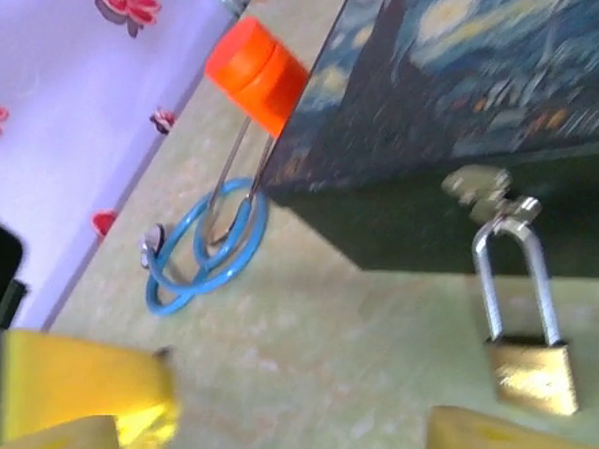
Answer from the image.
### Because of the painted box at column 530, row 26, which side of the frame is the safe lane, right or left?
Left.

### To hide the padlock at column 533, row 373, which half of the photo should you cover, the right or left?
Right.

